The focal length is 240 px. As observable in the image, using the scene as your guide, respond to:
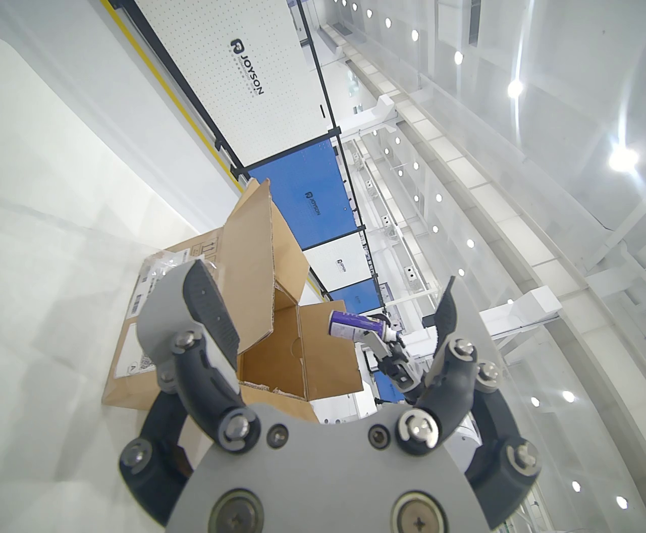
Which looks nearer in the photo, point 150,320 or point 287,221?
point 150,320

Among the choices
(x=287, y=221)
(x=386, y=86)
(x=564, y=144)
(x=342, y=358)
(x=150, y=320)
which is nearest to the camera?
(x=150, y=320)

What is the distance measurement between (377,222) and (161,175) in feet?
22.493

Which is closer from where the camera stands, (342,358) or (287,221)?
(342,358)

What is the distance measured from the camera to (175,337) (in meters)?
0.077

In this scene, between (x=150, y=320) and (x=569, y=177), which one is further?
(x=569, y=177)

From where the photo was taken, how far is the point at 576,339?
15.590 feet

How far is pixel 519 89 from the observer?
14.825 ft

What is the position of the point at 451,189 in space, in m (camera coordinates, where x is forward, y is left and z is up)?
(6.542, -3.350, 2.135)

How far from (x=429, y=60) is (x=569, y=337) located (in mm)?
7656

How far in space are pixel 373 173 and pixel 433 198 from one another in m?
2.237

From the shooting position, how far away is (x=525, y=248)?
16.842 ft

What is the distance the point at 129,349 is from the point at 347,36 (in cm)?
1156.7

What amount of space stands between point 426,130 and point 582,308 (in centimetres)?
581.0

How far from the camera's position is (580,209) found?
170.21 inches

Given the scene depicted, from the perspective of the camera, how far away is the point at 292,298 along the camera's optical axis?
609 millimetres

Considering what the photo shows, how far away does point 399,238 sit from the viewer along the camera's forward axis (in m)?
7.803

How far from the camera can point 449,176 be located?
21.880 ft

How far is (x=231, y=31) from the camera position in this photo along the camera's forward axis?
1.626m

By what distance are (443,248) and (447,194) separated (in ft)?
5.434

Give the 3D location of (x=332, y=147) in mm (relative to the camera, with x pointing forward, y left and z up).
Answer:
(2418, -34, 1207)

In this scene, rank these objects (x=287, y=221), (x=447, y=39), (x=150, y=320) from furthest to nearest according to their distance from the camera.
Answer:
(x=447, y=39)
(x=287, y=221)
(x=150, y=320)

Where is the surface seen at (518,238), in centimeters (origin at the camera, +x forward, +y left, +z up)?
(523.2, -420.7, 63.2)
